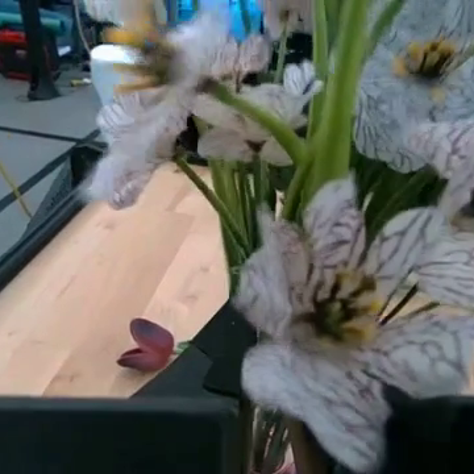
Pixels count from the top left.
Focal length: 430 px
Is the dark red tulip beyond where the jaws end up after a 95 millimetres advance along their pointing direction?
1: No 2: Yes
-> 2
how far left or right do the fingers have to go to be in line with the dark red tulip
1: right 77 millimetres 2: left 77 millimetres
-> 2
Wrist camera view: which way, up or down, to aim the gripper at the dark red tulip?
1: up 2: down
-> 2
